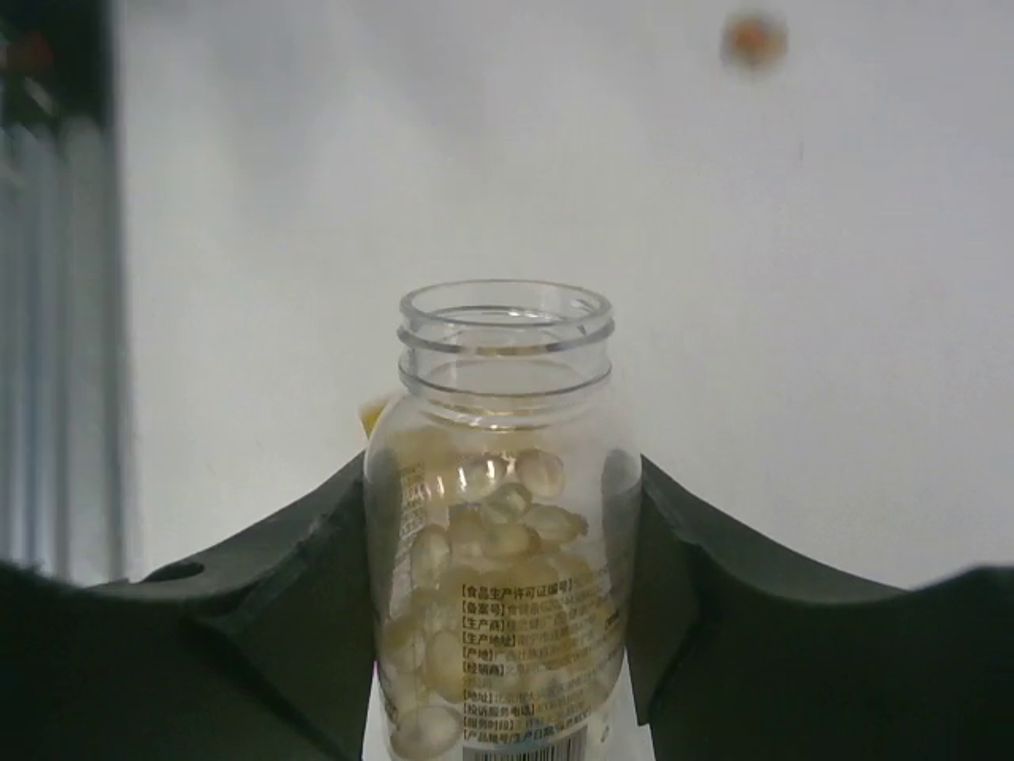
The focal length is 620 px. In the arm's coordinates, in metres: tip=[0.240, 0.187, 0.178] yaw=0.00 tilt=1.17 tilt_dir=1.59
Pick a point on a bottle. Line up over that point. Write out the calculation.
Bottle: at (504, 523)
Where the gripper would land: (503, 457)
Offset right in the image ≈ 0.004 m
Offset up in the image ≈ -0.020 m
Image right, in the arm's axes = (cos(yaw), sin(yaw)) = (cos(0.00), sin(0.00)) = (1.000, 0.000)
Image up, in the arm's axes = (-sin(yaw), cos(yaw)) = (0.000, 1.000)
Move = offset right × image right + offset up × image up = 0.004 × (1.000, 0.000) + (-0.020) × (0.000, 1.000) = (0.004, -0.020) m
Target = tip + move = (0.240, 0.187) + (0.004, -0.020) = (0.244, 0.167) m
Distance to move = √(0.004² + (-0.020)²) = 0.02040 m
Already lined up (within 0.02 m)? 0.02040 ≥ 0.02, so no
